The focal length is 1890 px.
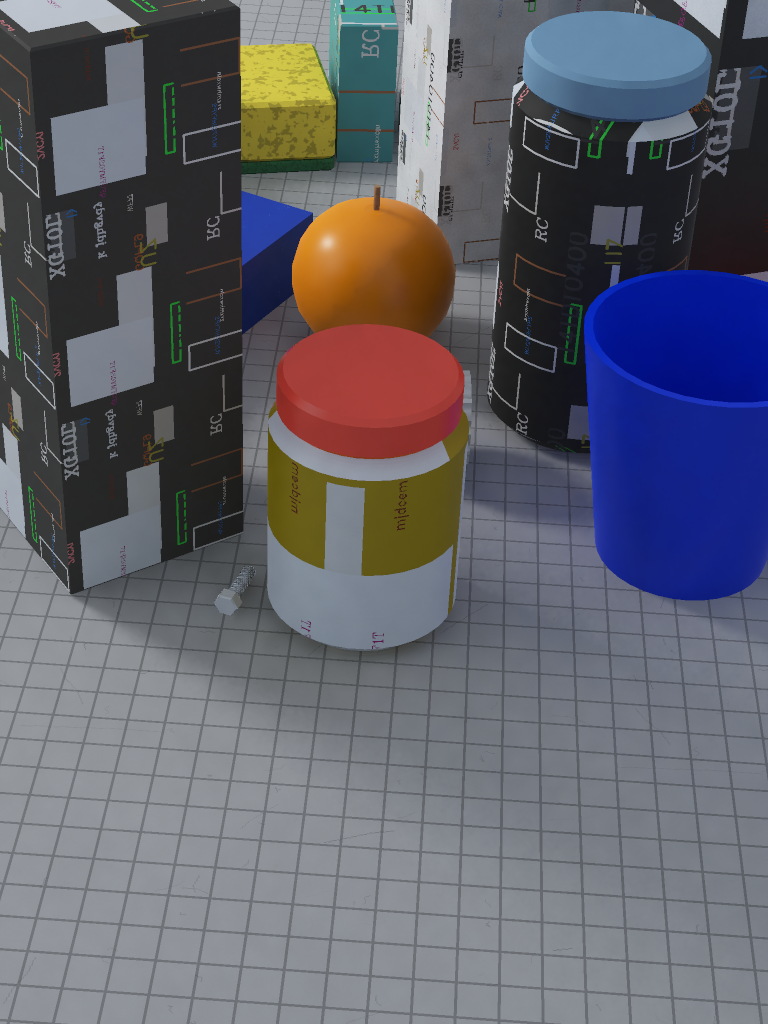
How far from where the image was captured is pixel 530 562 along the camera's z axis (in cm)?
67.4

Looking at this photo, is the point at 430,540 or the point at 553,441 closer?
the point at 430,540

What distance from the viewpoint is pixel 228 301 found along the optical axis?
619 mm

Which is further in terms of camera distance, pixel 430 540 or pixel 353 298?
pixel 353 298

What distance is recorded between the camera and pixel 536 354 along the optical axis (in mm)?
705

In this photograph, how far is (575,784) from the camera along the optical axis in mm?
585

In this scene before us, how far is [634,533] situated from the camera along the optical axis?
64.8 cm

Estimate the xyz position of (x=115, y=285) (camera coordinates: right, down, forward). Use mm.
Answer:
(-84, -71, 590)

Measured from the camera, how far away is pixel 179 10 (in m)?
0.558

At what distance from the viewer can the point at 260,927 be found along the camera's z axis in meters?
0.535

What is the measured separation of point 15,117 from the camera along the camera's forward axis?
55.6 cm

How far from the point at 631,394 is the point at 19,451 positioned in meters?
0.209

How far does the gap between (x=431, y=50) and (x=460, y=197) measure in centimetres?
6.4

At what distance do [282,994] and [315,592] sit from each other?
0.144m

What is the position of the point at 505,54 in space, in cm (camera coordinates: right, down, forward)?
(5.1, -19.1, 79.0)

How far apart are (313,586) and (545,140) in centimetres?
17.8

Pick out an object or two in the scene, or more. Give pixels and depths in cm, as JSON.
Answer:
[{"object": "jar", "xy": [365, 486], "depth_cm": 58.4}]
